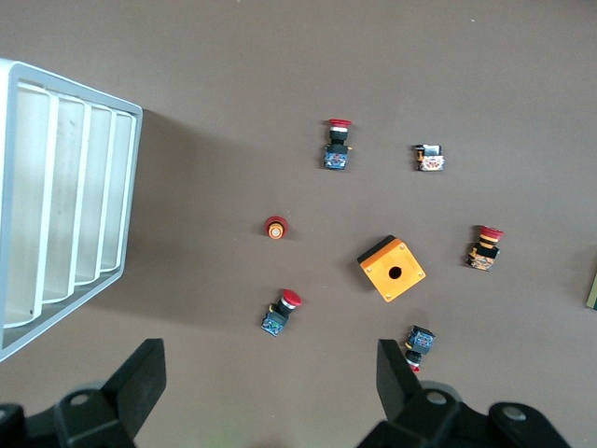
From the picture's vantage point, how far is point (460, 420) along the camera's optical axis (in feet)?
0.333

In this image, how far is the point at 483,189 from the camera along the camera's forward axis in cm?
63.3

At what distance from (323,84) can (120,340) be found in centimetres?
57.2

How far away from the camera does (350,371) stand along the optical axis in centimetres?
68.6

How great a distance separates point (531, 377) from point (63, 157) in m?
0.879

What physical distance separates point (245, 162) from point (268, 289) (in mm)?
226

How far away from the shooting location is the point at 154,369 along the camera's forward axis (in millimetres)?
142

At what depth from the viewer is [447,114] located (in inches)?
23.84

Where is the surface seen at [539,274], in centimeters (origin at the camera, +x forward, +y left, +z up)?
(66.9, -44.5, -8.7)

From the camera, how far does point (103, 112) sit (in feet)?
1.563

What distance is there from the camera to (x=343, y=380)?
2.262ft

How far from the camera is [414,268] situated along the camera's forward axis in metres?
0.587

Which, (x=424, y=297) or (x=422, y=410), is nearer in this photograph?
(x=422, y=410)

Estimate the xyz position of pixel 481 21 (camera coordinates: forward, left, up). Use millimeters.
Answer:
(580, -293, 336)

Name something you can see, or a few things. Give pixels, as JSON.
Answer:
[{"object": "load switch", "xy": [591, 290]}]

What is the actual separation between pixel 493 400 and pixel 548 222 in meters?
0.366

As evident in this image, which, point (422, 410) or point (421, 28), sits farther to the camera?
point (421, 28)
